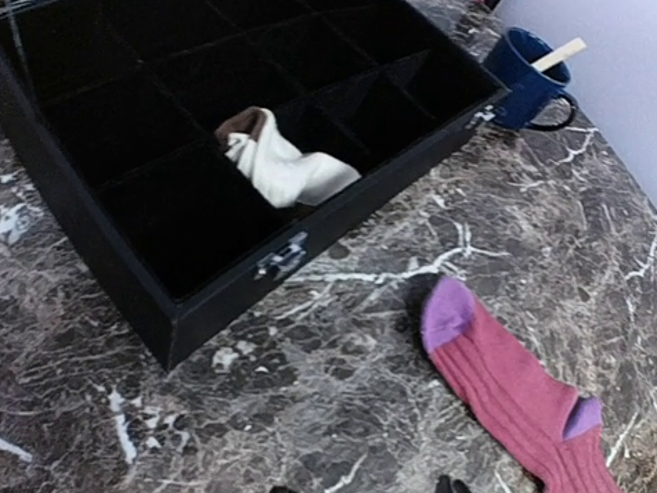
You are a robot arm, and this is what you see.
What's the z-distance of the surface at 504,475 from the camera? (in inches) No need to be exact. Approx. 11 in.
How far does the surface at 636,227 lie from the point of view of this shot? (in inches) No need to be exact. Approx. 20 in.
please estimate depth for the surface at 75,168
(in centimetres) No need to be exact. Approx. 20 cm.
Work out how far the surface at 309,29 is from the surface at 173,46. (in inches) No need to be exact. Approx. 5 in.
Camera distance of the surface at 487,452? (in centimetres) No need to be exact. Approx. 29 cm.
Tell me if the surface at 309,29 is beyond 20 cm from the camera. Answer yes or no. Yes.
